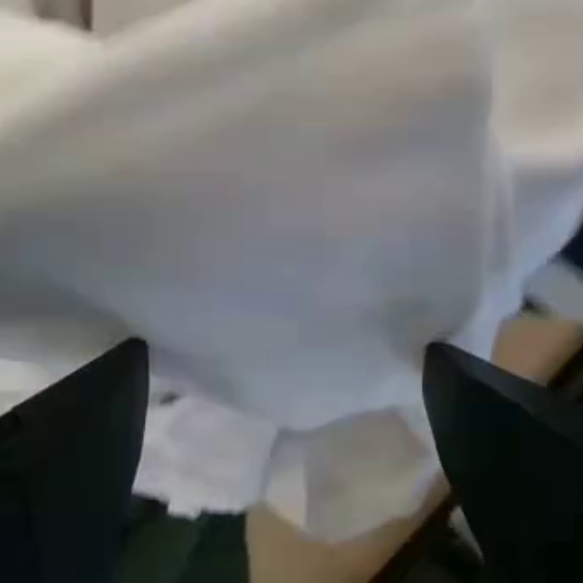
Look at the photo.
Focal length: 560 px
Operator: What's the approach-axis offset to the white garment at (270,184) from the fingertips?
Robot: 0.5 centimeters.
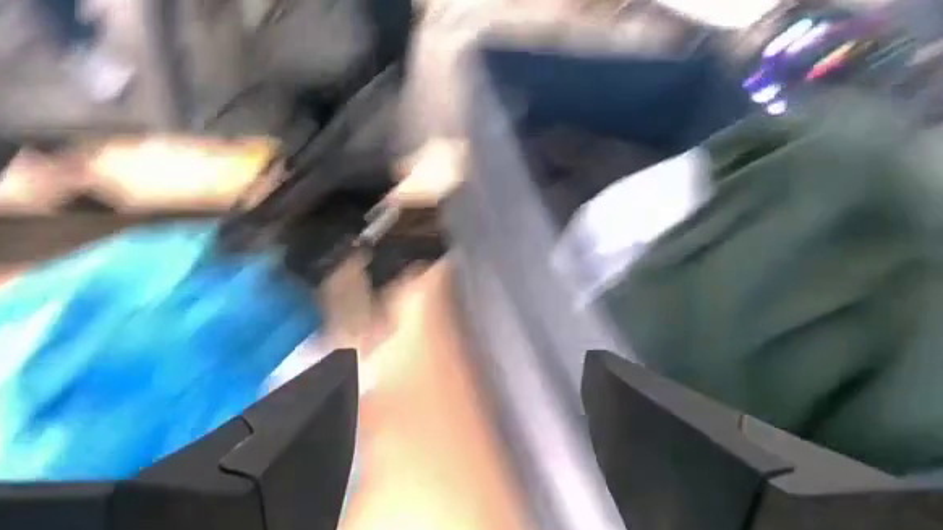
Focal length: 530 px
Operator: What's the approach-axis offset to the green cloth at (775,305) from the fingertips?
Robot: 12.0 centimeters.
